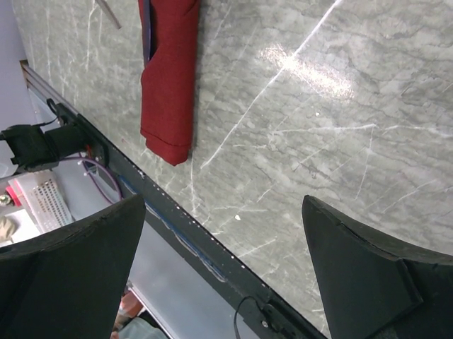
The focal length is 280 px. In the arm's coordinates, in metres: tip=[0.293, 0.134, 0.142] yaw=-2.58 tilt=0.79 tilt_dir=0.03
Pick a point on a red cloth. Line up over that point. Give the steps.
Red cloth: pixel (168, 74)
Where the gripper would land: (328, 133)
Gap right in the image ≈ -0.177 m
Gap up in the image ≈ 0.031 m
Image right, in the arm's axes = (cos(yaw), sin(yaw)) = (cos(-2.58), sin(-2.58)) = (-0.846, -0.533)
Image up, in the arm's axes = (-sin(yaw), cos(yaw)) = (0.533, -0.846)
Move = gap right × image right + gap up × image up = -0.177 × (-0.846, -0.533) + 0.031 × (0.533, -0.846) = (0.166, 0.068) m
Goal = tip + move = (0.293, 0.134) + (0.166, 0.068) = (0.459, 0.202) m
Distance to move = √(0.166² + 0.068²) = 0.179 m
Lined up before the move (within 0.02 m)? 0.179 ≥ 0.02, so no
